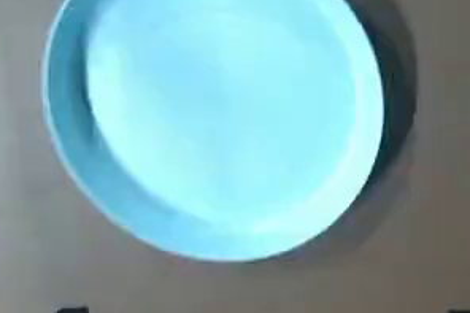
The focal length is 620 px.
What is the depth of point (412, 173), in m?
0.341
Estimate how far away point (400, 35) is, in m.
0.318
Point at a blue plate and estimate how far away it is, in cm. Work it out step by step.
Pixel: (215, 86)
Endpoints: (57, 17), (369, 173)
Size in pixels = √((369 - 57)² + (173 - 17)²) = 349 px
Physical size ≈ 18.7 cm
Depth = focal length · physical size / size in pixels = 620 · 18.7 / 349 = 33.2 cm
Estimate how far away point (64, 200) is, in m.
0.377
